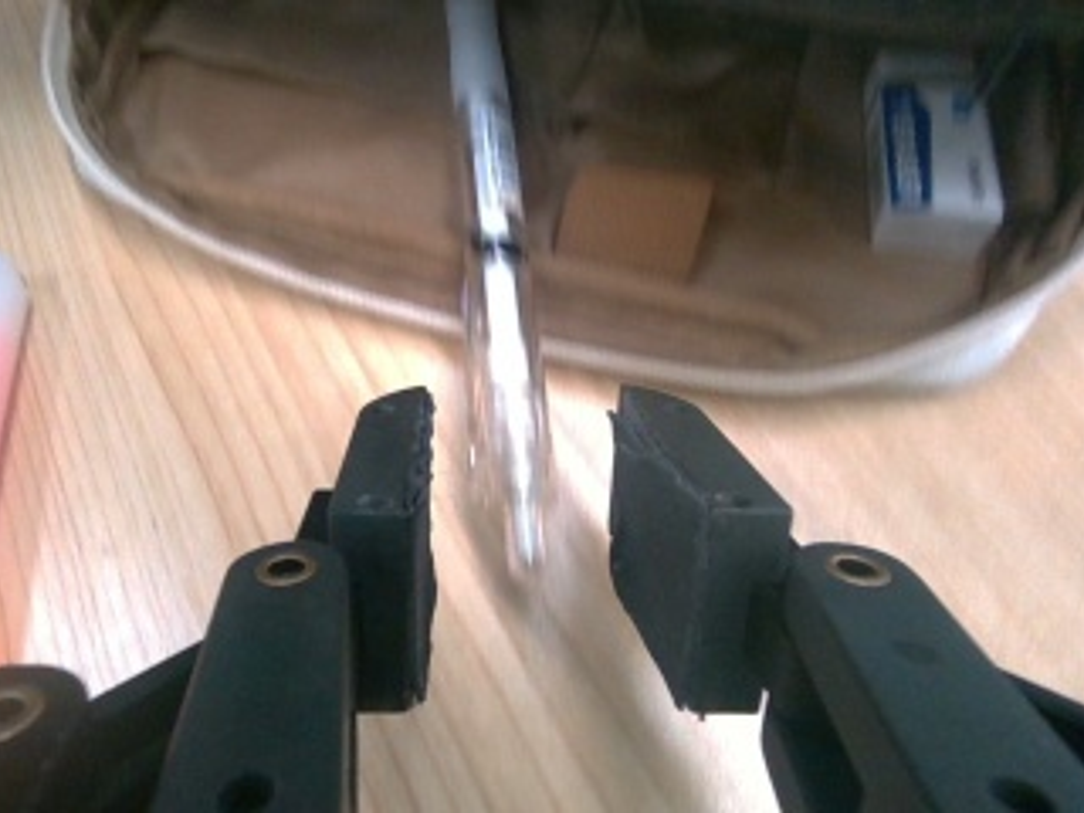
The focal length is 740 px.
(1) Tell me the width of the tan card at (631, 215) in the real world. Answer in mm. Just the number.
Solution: 26
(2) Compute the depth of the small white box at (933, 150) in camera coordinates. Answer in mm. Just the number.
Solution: 135
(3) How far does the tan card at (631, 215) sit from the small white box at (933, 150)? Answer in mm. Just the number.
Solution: 56
